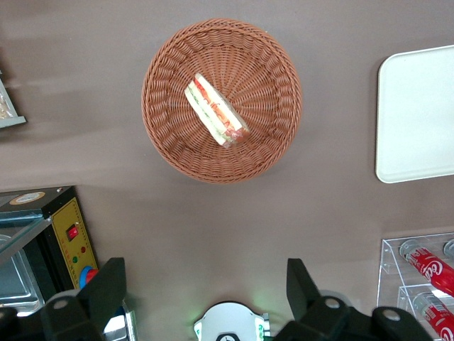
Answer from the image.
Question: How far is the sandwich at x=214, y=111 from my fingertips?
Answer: 342 mm.

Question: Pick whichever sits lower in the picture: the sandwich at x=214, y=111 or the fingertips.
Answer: The fingertips.

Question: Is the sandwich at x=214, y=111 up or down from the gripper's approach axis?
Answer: Up.

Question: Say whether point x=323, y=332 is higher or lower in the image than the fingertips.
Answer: Lower.

